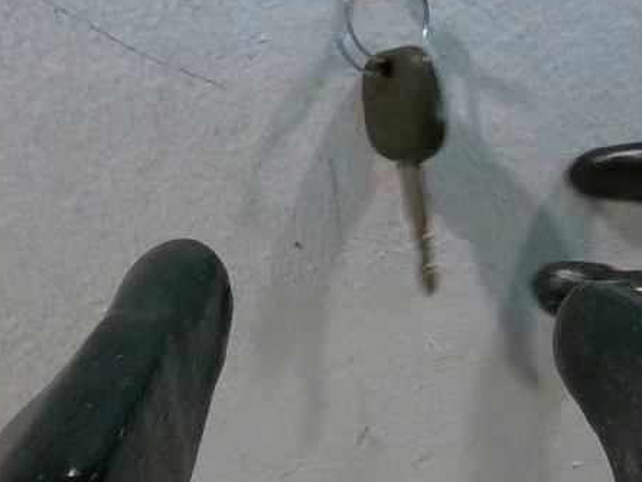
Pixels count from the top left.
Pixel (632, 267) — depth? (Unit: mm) Around 226 mm.
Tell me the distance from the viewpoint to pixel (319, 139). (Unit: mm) Depth: 195 mm.
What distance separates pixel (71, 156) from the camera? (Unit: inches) Looks like 7.4 in.
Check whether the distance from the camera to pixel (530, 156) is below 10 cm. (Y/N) N.
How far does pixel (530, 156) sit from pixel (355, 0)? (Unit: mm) Roughly 81 mm.
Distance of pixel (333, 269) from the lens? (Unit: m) Its depth is about 0.213 m.
